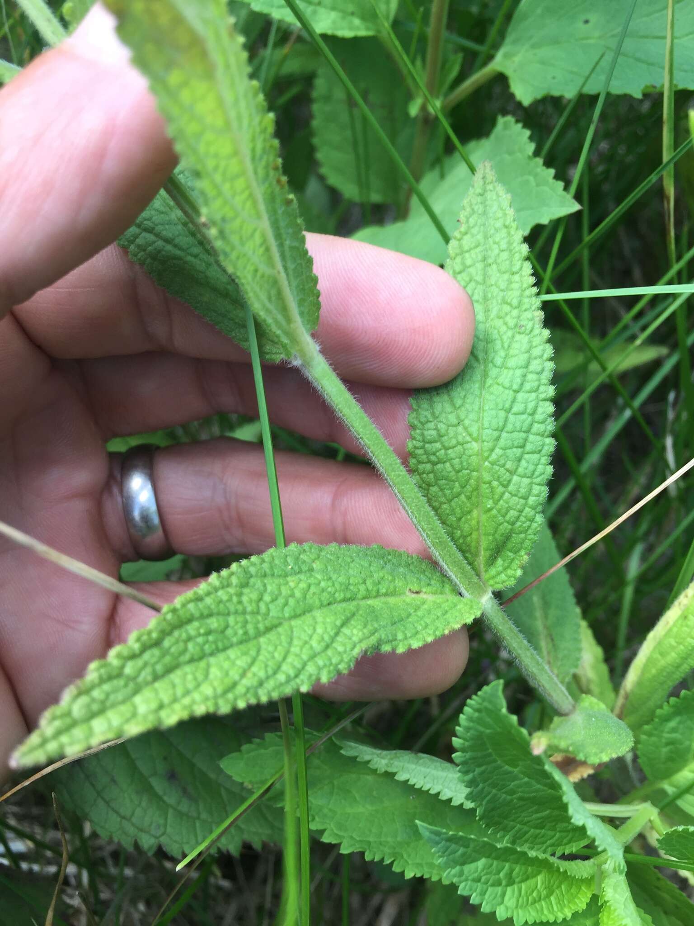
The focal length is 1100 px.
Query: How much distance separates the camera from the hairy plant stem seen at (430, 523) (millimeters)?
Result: roughly 179 mm
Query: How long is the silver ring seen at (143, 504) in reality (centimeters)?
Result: roughly 2.4 cm
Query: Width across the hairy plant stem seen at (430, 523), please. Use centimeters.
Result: roughly 0.4 cm
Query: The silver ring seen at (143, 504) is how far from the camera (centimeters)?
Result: roughly 23.3 cm
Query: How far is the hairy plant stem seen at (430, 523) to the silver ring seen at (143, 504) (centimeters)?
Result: roughly 7.8 cm
